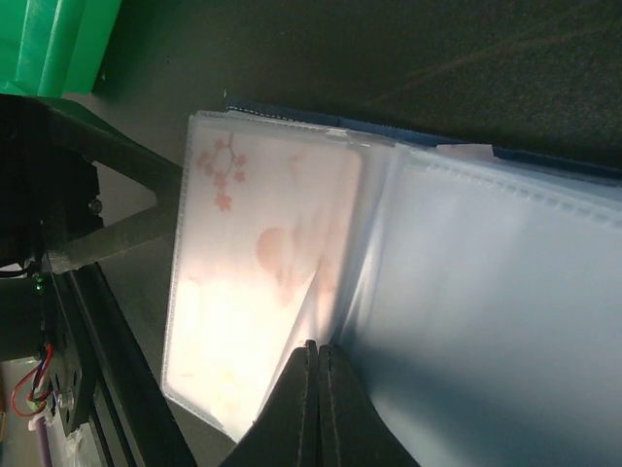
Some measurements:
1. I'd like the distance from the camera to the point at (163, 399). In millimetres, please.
Around 189 millimetres.
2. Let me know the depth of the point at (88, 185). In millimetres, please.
Roughly 146 millimetres from the viewpoint.
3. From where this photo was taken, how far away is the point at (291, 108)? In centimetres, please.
11.6 centimetres or so.
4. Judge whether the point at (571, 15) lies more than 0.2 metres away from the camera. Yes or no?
No.
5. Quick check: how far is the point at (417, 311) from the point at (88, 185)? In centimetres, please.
Roughly 13.2 centimetres in a straight line.
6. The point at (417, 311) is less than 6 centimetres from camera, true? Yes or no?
No.
